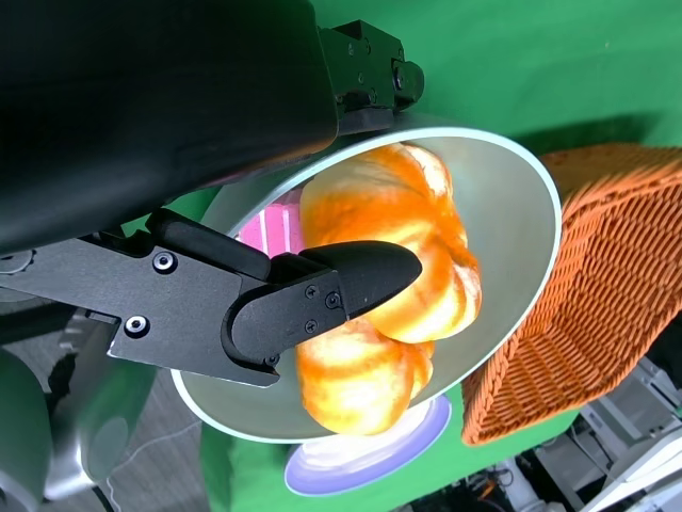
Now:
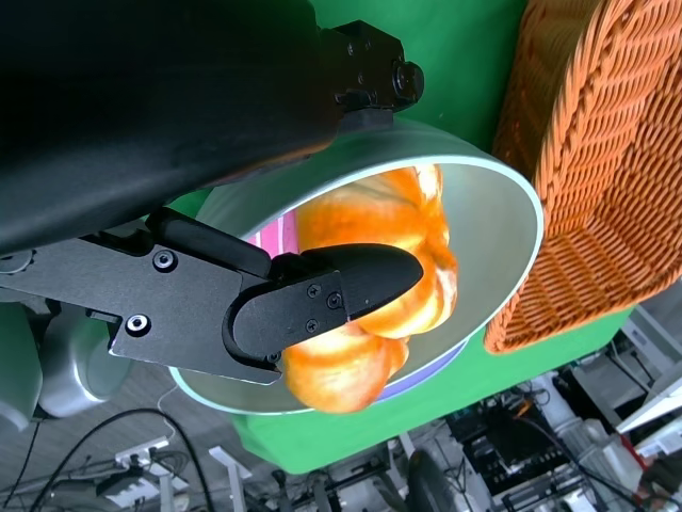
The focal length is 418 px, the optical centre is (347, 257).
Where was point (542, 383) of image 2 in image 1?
[506, 463]
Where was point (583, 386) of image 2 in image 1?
[545, 466]
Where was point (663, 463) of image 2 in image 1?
out of view
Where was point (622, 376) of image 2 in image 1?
[582, 456]
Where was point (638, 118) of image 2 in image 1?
[584, 251]
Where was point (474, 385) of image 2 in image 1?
[445, 469]
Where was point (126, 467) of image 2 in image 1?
out of view
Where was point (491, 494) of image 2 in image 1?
out of view
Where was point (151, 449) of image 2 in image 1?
out of view
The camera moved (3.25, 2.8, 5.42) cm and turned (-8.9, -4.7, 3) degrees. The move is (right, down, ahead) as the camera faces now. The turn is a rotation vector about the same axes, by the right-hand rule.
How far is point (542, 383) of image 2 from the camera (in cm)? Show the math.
Same point in image 1: (506, 463)
Lens distortion: small
Corrected for the turn = (506, 463) rotated by (8.9, 4.7, -3) degrees = (544, 384)
Parallax in x = 544 - 542 = 2 px, too small to triangulate
Depth by eye ≈ 256.7 cm
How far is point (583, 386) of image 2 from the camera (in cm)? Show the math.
Same point in image 1: (545, 466)
Lens distortion: small
Corrected for the turn = (545, 466) rotated by (8.9, 4.7, -3) degrees = (584, 386)
Parallax in x = 584 - 583 = 1 px, too small to triangulate
Depth by eye ≈ 288.5 cm
